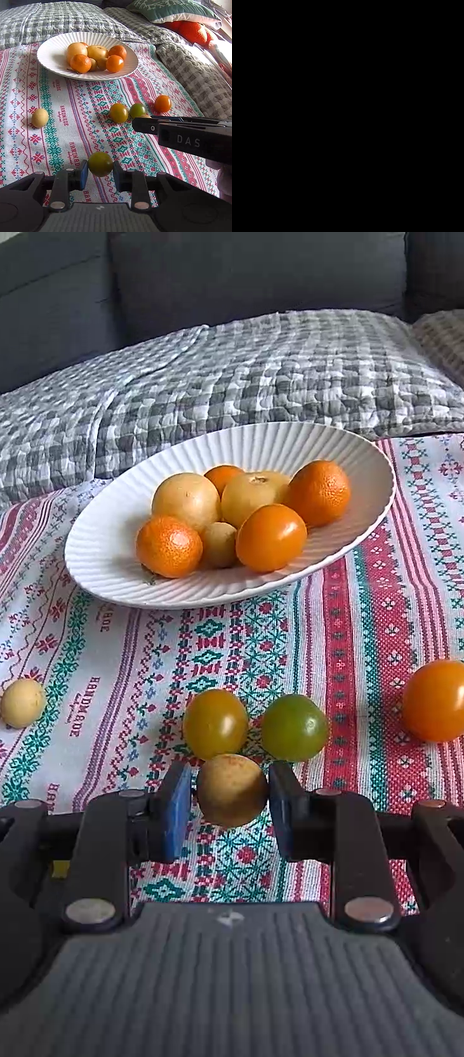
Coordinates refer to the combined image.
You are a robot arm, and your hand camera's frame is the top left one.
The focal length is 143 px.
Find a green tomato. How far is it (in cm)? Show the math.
Pixel: (100, 164)
Edge pixels: (99, 151), (102, 176)
Apparent size = sqrt((102 - 99)^2 + (176 - 151)^2) = 25 px
Physical size: about 2.7 cm
Distance from the camera = focal length * physical size / apparent size = 143 * 2.7 / 25 = 15.4 cm
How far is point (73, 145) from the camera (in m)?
0.191
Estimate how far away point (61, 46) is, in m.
0.282
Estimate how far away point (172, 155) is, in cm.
20.7
